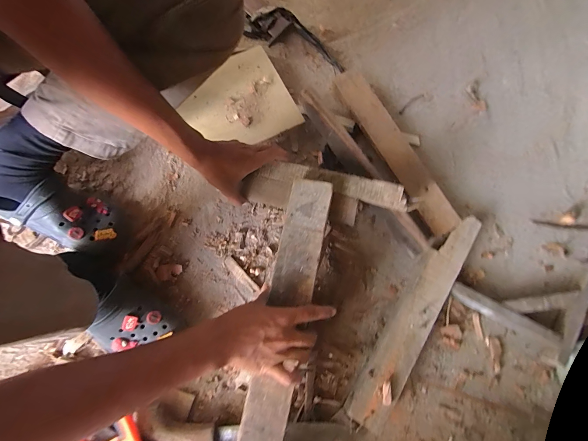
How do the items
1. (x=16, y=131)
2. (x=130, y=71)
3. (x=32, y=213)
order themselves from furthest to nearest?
(x=32, y=213) → (x=16, y=131) → (x=130, y=71)

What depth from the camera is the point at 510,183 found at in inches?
22.76

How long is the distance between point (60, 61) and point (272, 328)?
1.271ft

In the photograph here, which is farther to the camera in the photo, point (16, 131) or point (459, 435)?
point (459, 435)

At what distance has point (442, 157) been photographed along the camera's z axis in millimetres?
591

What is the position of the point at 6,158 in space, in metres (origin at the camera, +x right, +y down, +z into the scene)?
(-0.420, -0.091, 0.422)

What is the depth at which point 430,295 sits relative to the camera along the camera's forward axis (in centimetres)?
49.8

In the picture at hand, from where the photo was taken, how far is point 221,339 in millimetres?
340

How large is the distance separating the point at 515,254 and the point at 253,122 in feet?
1.88

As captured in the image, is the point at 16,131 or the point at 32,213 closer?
the point at 16,131

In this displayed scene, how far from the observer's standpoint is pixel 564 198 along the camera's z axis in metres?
0.58

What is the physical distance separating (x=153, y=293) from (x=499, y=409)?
63.5 centimetres

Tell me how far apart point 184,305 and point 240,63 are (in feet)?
1.62

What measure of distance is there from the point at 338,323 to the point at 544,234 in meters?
0.44

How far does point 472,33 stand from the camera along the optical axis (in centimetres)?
65.3

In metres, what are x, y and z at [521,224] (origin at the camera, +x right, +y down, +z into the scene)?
(0.444, 0.008, 0.564)

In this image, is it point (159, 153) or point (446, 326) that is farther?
point (159, 153)

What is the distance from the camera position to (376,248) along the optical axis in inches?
21.59

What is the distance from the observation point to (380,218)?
57.0 centimetres

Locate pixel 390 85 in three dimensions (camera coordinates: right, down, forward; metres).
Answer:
(0.208, -0.292, 0.623)

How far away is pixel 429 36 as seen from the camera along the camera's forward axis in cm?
65.1

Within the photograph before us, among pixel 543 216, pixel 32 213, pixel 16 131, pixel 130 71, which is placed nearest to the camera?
pixel 130 71

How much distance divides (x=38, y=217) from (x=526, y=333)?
856 millimetres
